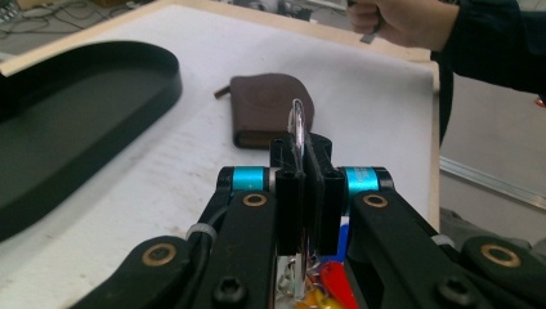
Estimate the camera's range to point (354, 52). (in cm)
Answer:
45.5 cm
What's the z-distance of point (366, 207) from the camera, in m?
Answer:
0.071 m
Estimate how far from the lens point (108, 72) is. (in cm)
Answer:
36.5 cm
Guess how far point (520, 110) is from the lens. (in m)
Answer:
1.521 m
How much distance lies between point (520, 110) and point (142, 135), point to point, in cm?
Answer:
195.0 cm
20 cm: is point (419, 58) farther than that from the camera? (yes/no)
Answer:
yes
